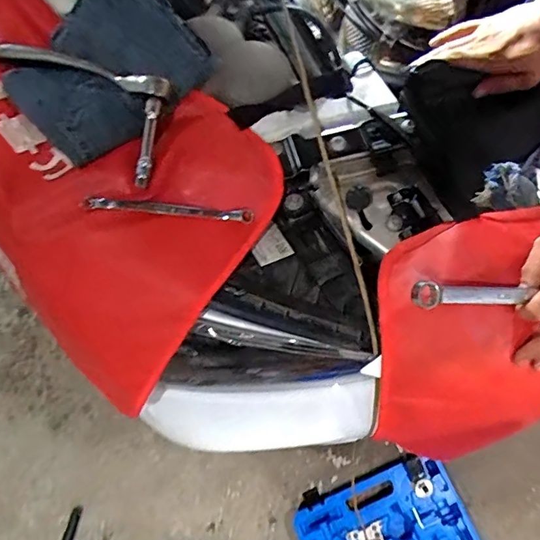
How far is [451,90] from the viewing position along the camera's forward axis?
1.697 ft

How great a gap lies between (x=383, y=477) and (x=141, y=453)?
0.638m

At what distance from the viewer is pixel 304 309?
1.635 ft

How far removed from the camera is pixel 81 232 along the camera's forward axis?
0.477 meters

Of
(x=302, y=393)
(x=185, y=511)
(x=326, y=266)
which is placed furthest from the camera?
(x=185, y=511)

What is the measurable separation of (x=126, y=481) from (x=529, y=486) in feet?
3.484

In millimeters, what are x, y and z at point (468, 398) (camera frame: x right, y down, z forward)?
(219, 142, 495)

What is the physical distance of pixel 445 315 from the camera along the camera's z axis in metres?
0.454

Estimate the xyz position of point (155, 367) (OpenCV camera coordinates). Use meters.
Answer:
(-0.123, 0.106, 0.500)

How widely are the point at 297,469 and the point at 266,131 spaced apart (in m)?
0.988

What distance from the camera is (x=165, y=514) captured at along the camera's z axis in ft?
3.938

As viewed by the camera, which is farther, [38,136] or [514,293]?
[38,136]

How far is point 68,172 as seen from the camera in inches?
19.21

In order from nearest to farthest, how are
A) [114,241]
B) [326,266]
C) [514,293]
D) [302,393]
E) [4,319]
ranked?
[514,293] < [114,241] < [326,266] < [302,393] < [4,319]

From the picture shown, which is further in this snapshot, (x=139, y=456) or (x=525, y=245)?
(x=139, y=456)

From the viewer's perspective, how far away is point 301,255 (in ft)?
1.754

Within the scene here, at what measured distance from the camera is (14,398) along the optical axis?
1.293m

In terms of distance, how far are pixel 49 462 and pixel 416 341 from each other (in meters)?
1.172

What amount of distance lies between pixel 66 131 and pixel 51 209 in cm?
7.9

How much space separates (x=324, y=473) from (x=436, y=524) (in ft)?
0.982

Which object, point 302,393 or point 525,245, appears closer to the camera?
point 525,245

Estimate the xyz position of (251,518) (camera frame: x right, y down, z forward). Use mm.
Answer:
(-46, 638, 1170)

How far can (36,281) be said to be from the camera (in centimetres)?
51.7
